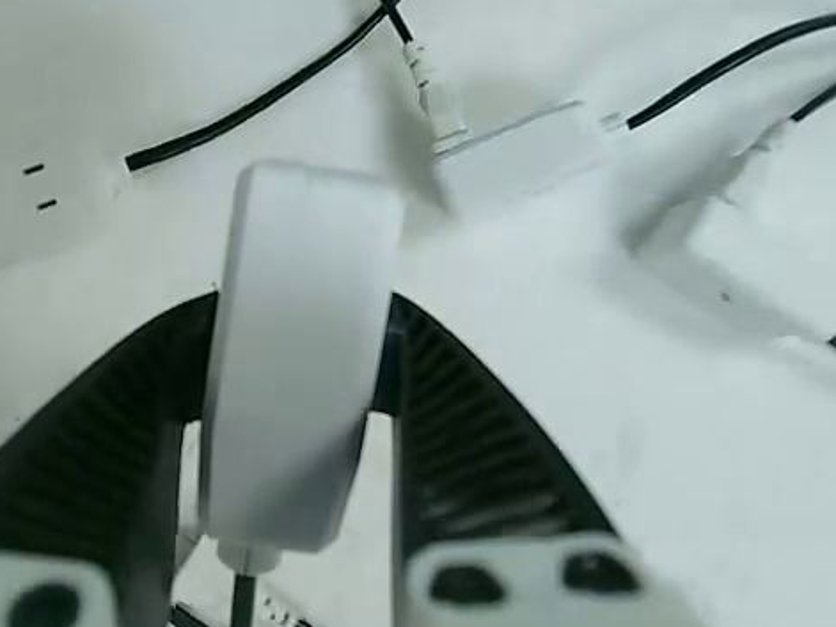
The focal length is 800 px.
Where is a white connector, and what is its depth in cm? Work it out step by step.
Location: (295, 363)
Edge pixels: (210, 359), (375, 384)
Size in pixels = √((375 − 210)² + (384 − 359)²) = 167 px
True size ≈ 2.4 cm
Distance from the camera = focal length × true size / size in pixels = 800 × 2.4 / 167 = 11.5 cm
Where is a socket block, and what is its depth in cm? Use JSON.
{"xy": [18, 206], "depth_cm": 23.7}
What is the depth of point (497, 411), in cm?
10.3
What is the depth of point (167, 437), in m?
0.104
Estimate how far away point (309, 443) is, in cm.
11.6
